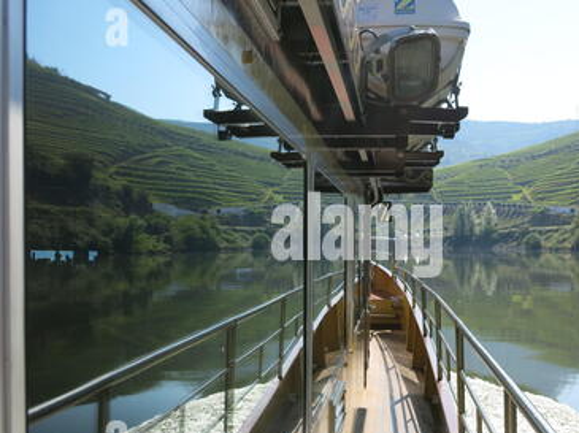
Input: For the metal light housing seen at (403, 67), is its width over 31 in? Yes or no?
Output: No
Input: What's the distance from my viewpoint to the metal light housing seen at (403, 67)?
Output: ~266.3 cm
